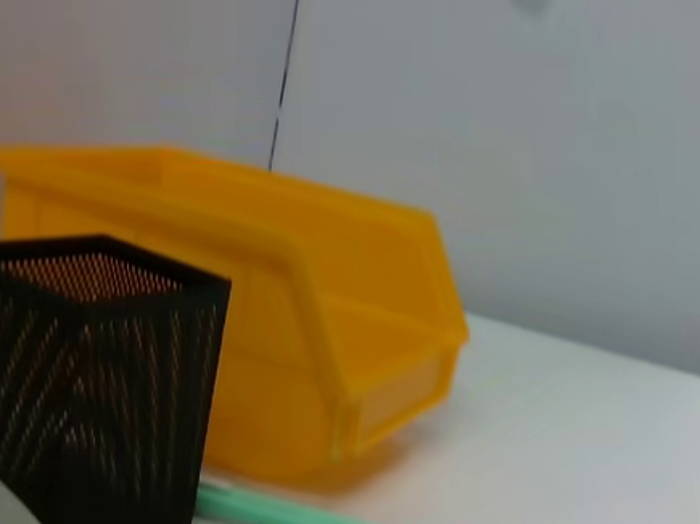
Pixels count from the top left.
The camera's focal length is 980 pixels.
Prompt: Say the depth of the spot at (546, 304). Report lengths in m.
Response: 0.855 m

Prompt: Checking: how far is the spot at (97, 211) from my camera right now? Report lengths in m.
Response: 0.461 m

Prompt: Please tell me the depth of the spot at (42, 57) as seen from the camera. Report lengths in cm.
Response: 56.2 cm

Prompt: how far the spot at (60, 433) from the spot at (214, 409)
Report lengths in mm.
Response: 139 mm

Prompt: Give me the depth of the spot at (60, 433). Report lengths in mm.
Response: 316 mm

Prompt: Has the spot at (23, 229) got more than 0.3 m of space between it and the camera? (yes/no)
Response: yes

